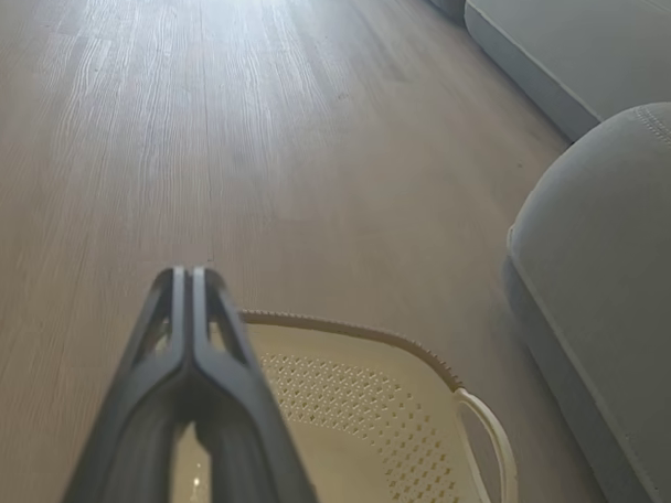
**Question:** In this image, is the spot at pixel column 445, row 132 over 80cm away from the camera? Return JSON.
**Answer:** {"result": true}

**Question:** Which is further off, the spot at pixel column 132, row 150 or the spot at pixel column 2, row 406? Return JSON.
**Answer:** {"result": "spot at pixel column 132, row 150"}

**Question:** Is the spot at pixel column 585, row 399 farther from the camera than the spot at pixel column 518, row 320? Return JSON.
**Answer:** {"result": false}

